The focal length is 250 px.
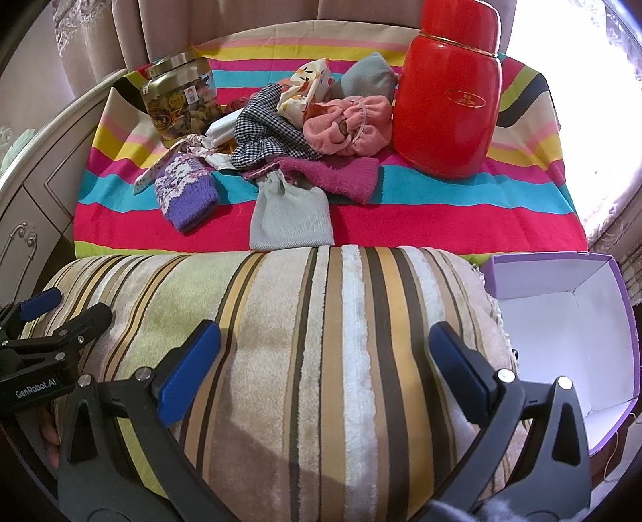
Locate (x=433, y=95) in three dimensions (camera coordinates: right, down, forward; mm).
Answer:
(109, -156, 195)

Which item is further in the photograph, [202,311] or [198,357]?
[202,311]

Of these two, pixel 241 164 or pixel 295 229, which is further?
pixel 241 164

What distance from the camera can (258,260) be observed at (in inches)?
6.06

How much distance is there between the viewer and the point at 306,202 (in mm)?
217

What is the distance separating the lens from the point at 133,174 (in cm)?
32.5

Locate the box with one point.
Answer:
[562, 321]

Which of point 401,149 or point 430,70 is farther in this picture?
point 401,149

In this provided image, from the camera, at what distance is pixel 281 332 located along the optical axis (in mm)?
109

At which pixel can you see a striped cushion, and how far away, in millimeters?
[321, 341], 104 millimeters

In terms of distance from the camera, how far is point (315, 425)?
77mm

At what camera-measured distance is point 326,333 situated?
0.107m

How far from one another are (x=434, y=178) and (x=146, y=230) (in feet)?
1.199

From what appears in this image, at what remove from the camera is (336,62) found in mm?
481

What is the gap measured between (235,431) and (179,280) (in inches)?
4.17

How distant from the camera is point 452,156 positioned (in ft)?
0.781

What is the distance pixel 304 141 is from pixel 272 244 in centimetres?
14.1

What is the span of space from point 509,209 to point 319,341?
11.03 inches

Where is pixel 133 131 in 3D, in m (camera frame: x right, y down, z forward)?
(-0.386, -0.242, 0.340)
